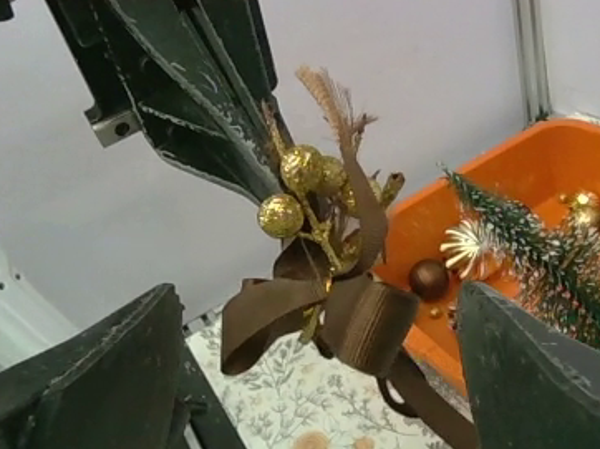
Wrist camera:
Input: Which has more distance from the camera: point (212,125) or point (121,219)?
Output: point (121,219)
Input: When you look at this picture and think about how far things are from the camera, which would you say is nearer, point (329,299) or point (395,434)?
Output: point (329,299)
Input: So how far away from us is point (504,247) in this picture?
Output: around 28.5 cm
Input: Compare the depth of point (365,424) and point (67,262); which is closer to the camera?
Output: point (365,424)
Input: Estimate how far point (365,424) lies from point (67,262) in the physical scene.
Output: around 43.3 cm
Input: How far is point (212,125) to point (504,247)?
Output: around 14.2 cm
